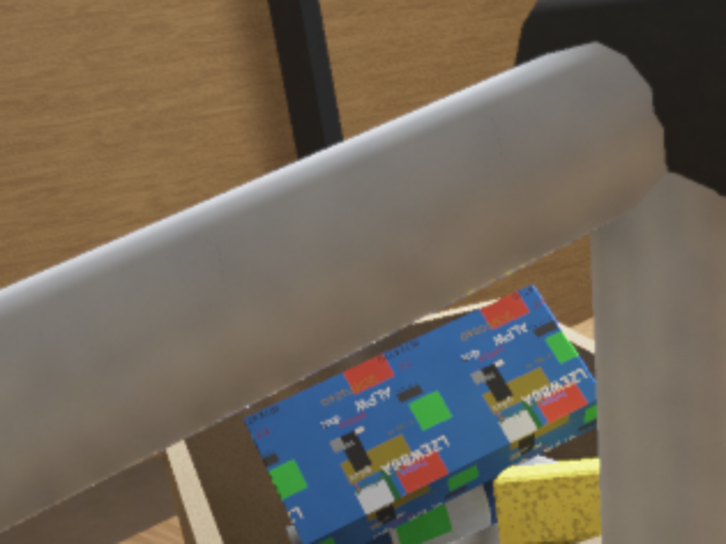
Operator: how far apart the box seen at (425, 422) and point (49, 360)
Robot: about 32.9 centimeters
Operator: How much farther from the viewer is the box seen at (425, 422) than point (549, 503)?
Robot: about 7.8 centimeters
Operator: So which is further, point (49, 360) or point (722, 180)?
Robot: point (722, 180)
